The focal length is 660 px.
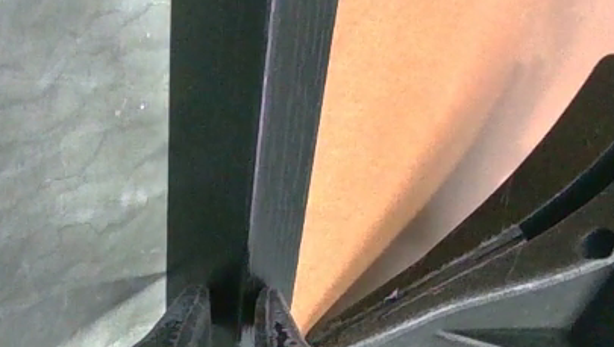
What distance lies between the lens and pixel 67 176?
0.12 m

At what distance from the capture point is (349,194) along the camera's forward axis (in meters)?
0.18

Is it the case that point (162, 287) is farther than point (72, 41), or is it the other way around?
point (162, 287)

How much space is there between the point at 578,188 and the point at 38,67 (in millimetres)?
140

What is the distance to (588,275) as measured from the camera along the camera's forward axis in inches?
6.98

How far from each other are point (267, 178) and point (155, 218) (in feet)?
0.10

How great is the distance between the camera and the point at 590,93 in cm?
19.1

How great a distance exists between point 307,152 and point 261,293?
31 millimetres

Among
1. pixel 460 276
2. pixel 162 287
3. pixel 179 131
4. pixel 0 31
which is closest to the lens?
pixel 0 31

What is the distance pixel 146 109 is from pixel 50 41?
2.6cm

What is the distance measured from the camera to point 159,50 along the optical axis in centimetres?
12.7

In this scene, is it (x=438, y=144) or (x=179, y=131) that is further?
(x=438, y=144)

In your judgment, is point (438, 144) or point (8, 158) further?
point (438, 144)

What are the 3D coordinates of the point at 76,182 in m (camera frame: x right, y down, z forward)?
(-0.044, 0.002, 0.123)

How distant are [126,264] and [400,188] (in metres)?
0.09

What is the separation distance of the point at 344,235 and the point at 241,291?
0.06 metres

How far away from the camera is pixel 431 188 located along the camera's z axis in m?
0.22

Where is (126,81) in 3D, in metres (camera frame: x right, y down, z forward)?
(-0.034, -0.017, 0.123)

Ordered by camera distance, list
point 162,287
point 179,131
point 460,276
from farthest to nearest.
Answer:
point 460,276, point 162,287, point 179,131

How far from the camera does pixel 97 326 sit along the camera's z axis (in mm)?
144

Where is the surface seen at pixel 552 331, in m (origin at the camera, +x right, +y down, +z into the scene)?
(0.069, 0.045, 0.187)

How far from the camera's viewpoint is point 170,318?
116 mm

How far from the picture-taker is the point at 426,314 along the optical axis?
0.17m
